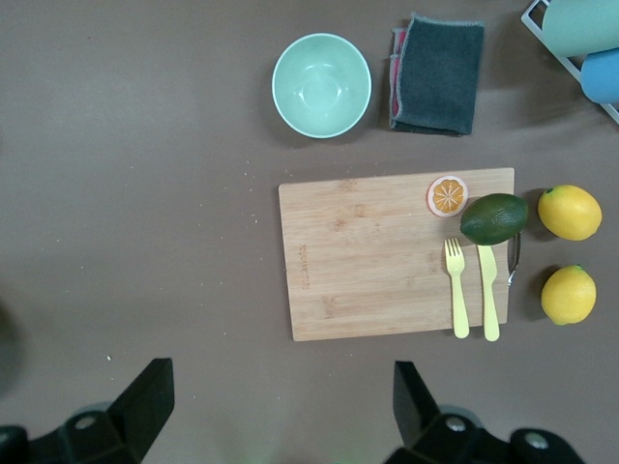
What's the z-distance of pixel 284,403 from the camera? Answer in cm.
Roughly 61.0 cm.
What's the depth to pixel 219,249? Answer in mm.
Roughly 550 mm.
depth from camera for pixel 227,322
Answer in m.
Roughly 0.576 m.
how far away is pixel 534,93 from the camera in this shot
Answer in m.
Roughly 0.509 m.
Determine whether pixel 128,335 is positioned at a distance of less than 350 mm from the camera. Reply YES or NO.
NO.
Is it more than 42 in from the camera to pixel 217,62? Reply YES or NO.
NO.
